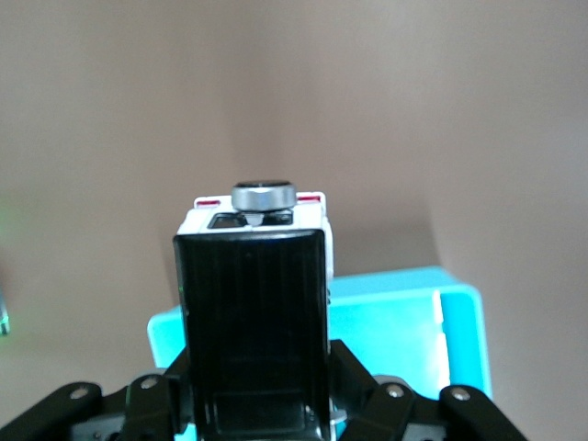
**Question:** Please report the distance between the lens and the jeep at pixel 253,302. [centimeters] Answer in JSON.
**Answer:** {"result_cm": 10.6}

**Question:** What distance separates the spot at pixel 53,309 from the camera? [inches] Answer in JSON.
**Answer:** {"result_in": 20.0}

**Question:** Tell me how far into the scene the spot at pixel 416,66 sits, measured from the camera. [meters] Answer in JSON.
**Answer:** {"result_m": 0.376}

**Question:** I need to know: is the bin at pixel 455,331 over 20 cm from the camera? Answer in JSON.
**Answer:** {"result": true}

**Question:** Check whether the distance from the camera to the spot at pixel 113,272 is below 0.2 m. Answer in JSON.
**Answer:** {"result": false}

